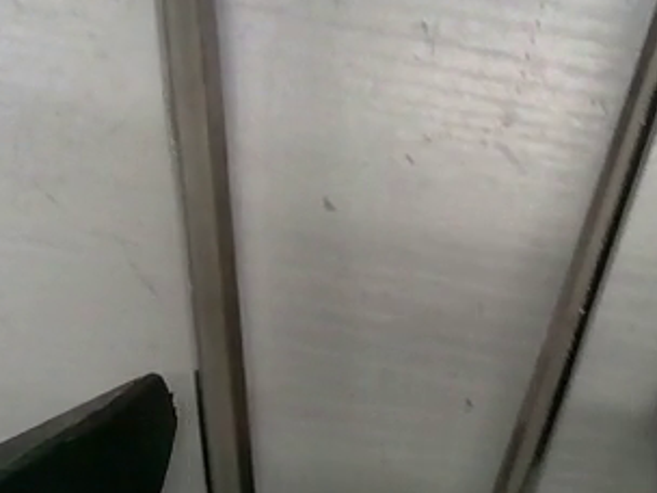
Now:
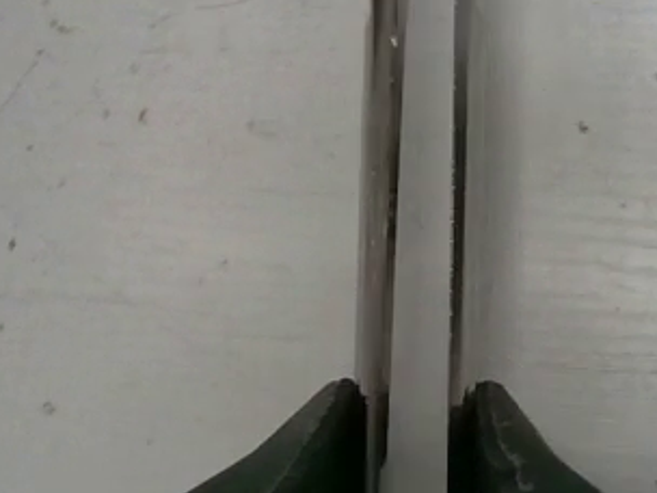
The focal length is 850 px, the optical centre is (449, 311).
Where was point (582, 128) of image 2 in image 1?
[328, 206]
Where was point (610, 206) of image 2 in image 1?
[351, 294]
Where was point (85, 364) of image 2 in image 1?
out of view
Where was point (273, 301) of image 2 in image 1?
out of view
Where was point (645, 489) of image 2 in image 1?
out of view
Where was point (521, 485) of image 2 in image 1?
on the gripper
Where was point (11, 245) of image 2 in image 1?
out of view
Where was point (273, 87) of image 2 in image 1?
out of view
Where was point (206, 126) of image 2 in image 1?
out of view
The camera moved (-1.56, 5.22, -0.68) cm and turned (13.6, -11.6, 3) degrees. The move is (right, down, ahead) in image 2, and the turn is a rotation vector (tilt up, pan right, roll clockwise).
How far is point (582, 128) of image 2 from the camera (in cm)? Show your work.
Match in image 1: (328, 206)
Lens distortion: small
Without the rotation = (328, 206) rotated by (-13.6, 11.6, -3) degrees = (502, 411)
Disparity in y = 411 − 128 = 283 px
Pixels from centre = 411 − 311 = 100 px
Depth = (focal length × move down − pixels from centre × move ahead) / disparity = (850 × 5.22 − 100 × (-0.68)) / 283 = (4437 − (-68)) / 283 = 4505 / 283 = 15.9 cm
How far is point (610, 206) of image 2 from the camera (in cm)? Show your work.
Match in image 1: (351, 294)
Lens distortion: small
Without the rotation = (351, 294) rotated by (-13.6, 11.6, -3) degrees = (529, 500)
Disparity in y = 500 − 206 = 294 px
Pixels from centre = 500 − 311 = 189 px
Depth = (focal length × move down − pixels from centre × move ahead) / disparity = (850 × 5.22 − 189 × (-0.68)) / 294 = (4437 − (-128.52)) / 294 = 4565.52 / 294 = 15.5 cm
